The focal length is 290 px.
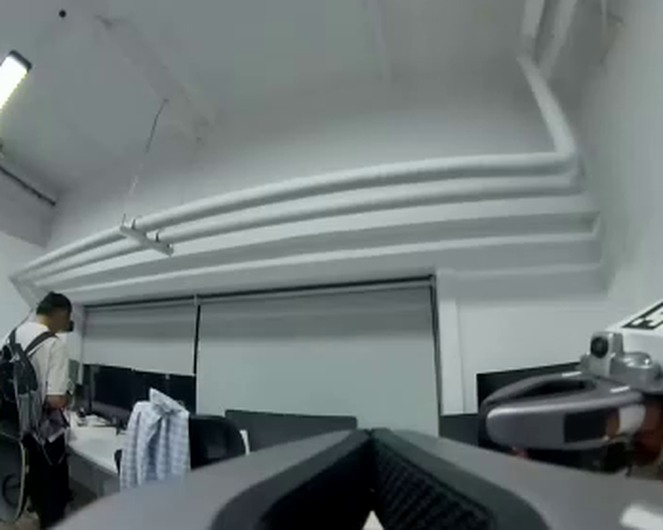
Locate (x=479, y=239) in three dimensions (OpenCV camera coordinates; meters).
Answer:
(0.814, -0.155, 1.472)

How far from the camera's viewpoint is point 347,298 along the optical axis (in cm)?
181.9

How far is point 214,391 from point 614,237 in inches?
106.82

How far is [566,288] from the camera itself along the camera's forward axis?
1243 millimetres

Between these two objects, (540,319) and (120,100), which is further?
(120,100)

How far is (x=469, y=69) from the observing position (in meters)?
1.759

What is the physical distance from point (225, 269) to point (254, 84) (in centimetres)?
144.0

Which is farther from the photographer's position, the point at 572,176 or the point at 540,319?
the point at 540,319

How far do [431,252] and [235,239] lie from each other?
1216 millimetres

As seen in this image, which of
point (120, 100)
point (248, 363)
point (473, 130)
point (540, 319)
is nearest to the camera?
point (540, 319)

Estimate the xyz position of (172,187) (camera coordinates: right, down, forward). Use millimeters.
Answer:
(-1362, -674, 2315)

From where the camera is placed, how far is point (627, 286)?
101.2 cm

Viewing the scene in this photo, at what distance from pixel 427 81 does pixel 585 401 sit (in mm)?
2304

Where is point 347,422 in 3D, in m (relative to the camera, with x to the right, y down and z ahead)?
(0.073, 0.806, 1.340)

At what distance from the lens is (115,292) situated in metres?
2.356

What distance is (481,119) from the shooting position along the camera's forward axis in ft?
5.343

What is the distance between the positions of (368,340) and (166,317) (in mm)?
1749

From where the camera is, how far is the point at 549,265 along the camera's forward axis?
1.308m

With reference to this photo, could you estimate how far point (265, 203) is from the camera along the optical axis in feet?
4.319

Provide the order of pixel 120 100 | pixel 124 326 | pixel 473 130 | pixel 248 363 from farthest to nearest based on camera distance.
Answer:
pixel 124 326 > pixel 120 100 > pixel 248 363 > pixel 473 130

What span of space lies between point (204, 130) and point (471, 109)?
2.132m

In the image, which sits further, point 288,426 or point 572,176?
point 288,426

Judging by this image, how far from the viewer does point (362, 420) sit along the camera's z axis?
1.555 metres
